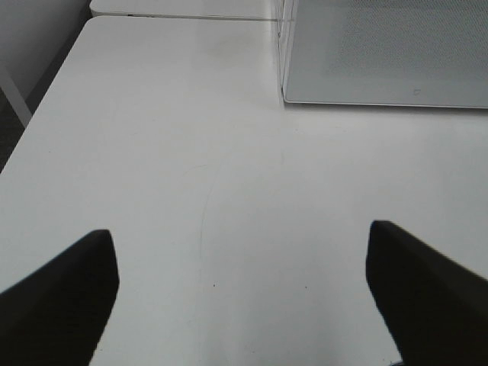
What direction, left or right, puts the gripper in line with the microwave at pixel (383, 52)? Right
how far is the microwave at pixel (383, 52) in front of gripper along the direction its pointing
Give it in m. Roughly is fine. 0.39m
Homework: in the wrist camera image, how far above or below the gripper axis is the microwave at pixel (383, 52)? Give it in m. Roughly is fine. Up: 0.04m
